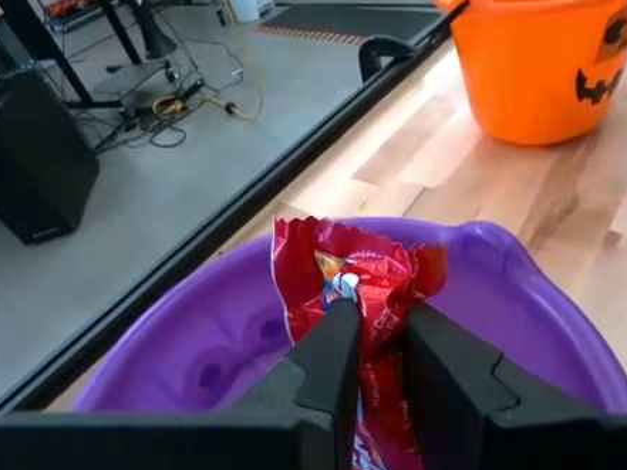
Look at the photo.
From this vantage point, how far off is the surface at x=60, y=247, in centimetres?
approximately 211.4 centimetres
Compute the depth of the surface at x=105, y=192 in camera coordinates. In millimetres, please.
approximately 2385 millimetres
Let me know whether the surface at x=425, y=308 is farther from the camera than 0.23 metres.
nope
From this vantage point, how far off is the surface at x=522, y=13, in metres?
approximately 0.290 metres
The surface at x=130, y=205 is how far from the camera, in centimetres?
approximately 222.5 centimetres
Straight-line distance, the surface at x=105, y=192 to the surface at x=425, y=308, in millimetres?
approximately 2537 millimetres
